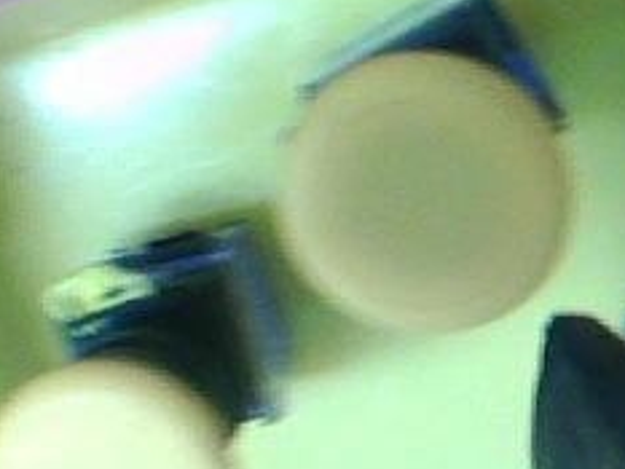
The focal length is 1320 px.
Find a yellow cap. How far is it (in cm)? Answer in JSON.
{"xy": [422, 210], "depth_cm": 17.2}
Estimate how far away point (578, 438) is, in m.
0.102
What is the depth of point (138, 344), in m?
0.206
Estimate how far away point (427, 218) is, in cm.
17.2
